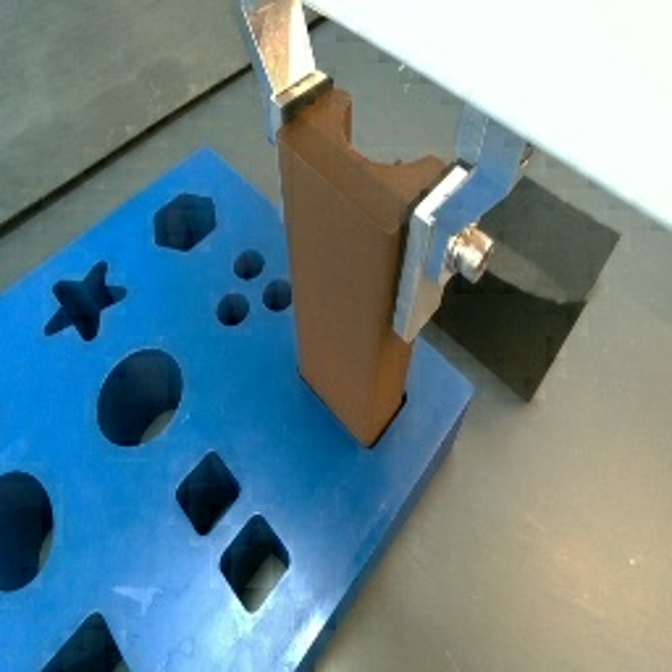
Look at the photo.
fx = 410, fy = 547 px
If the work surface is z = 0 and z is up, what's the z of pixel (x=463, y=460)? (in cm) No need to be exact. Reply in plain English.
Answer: Pixel (x=463, y=460) is 0 centimetres above the work surface.
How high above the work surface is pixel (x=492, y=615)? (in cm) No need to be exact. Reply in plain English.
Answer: Measured up from the work surface, pixel (x=492, y=615) is at 0 centimetres.
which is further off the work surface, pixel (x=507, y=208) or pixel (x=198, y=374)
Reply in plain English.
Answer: Of pixel (x=507, y=208) and pixel (x=198, y=374), pixel (x=198, y=374) is higher.
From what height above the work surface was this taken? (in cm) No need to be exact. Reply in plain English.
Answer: The lens's height over the work surface is 23 centimetres.
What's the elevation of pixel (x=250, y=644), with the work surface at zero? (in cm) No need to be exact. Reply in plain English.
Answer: Measured up from the work surface, pixel (x=250, y=644) is at 5 centimetres.
